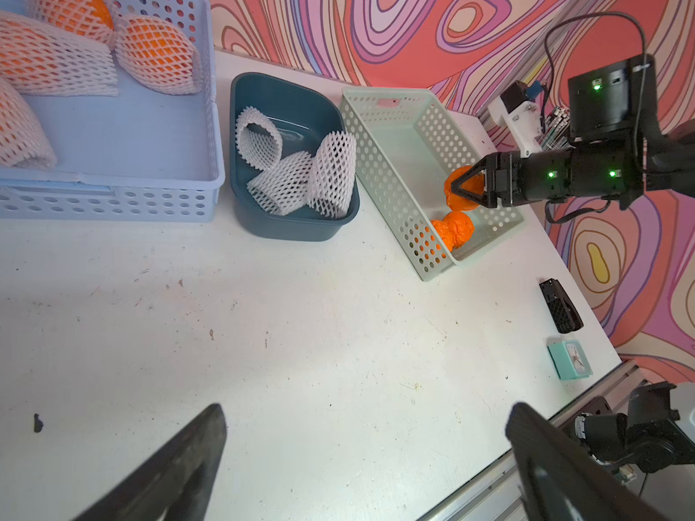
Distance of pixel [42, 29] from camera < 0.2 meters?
No

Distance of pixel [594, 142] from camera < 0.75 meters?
Yes

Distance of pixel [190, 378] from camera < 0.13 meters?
No

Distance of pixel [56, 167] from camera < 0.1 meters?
No

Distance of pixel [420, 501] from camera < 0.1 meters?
No

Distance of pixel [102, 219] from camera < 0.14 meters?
No

